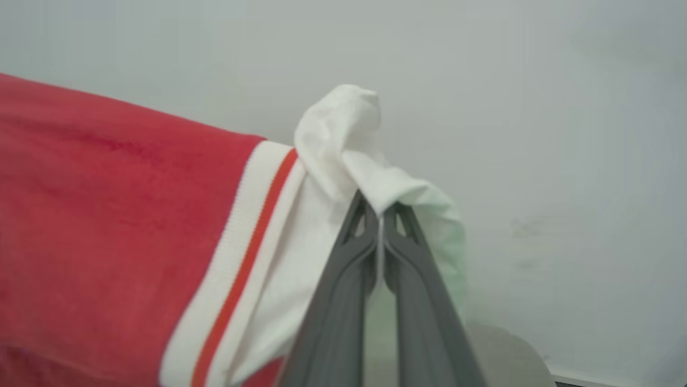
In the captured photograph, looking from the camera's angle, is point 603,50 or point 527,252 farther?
point 527,252

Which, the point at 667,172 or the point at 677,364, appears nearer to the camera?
the point at 667,172

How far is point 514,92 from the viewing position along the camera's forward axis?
52.2 centimetres

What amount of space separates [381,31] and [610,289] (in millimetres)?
696

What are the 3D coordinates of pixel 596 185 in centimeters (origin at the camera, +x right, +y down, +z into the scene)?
(46.2, -1.3, 56.1)

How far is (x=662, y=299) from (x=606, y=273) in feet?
0.490

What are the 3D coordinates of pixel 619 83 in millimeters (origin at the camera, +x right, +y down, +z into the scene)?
(444, -176, 478)

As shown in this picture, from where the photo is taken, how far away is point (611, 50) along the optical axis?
0.459m

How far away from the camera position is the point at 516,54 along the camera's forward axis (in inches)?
19.45

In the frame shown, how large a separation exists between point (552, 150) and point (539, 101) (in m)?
0.094

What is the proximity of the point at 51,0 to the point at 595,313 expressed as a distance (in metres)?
1.262

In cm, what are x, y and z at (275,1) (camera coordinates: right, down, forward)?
(-11.2, -31.5, 53.9)

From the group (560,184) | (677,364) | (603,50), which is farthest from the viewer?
(677,364)

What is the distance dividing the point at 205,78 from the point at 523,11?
1.826 ft

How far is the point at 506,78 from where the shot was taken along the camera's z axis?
0.514 meters

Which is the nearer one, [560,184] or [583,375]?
[560,184]

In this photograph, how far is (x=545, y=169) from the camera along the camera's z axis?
22.36 inches

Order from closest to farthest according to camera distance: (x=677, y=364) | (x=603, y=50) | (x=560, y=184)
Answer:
(x=603, y=50)
(x=560, y=184)
(x=677, y=364)

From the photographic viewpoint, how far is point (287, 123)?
2.080ft

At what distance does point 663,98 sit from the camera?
1.546 feet

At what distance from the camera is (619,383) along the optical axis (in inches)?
30.05

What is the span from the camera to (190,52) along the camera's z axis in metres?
0.611

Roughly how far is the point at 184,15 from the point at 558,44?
2.058ft
